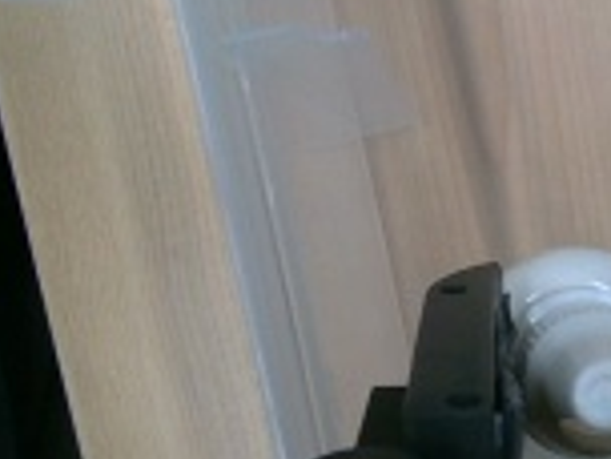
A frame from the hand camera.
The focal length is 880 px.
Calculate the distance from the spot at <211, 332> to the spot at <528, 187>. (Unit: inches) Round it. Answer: approximately 3 in
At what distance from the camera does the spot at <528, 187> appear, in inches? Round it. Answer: approximately 8 in
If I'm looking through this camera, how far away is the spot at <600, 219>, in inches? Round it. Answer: approximately 8 in
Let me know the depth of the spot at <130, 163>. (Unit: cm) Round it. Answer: approximately 24 cm
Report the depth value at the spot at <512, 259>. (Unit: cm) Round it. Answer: approximately 21 cm
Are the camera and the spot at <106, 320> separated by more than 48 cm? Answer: no
